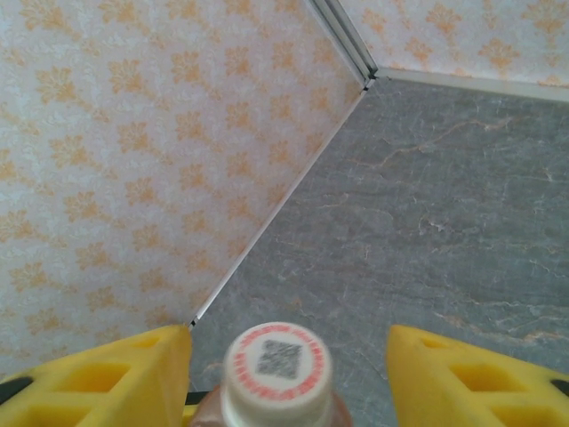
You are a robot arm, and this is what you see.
If I'm looking through this camera, how far away is the spot at (75, 173)? Use centimeters. Leave out the unit.
54.0
Length of the straight line joining the spot at (59, 175) and the spot at (76, 14)? Use centimeters. Leave out the unit.
23.1
Give me the range from the camera to the spot at (59, 175). Use centimeters. Leave out the unit.
52.9
Tell me how far into the scene the spot at (76, 14) sits, measured from the camera. Use centimeters. Leave out the unit.
46.7
